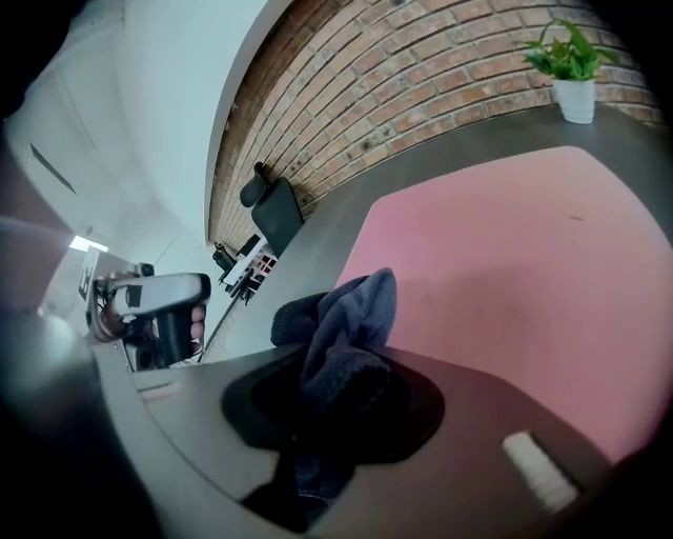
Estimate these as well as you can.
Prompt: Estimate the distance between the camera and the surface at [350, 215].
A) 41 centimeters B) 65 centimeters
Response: A) 41 centimeters

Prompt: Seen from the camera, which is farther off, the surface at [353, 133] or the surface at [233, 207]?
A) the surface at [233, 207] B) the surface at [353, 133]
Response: A) the surface at [233, 207]

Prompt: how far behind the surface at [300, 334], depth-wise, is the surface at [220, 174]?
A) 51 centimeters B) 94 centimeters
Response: B) 94 centimeters

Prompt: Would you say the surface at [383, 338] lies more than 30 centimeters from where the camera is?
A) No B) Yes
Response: A) No

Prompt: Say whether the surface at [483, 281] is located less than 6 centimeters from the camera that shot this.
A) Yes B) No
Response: B) No

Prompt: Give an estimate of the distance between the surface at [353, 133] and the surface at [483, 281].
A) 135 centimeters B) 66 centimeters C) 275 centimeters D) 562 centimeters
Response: B) 66 centimeters

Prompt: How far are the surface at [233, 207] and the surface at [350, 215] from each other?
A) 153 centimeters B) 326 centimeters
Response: A) 153 centimeters

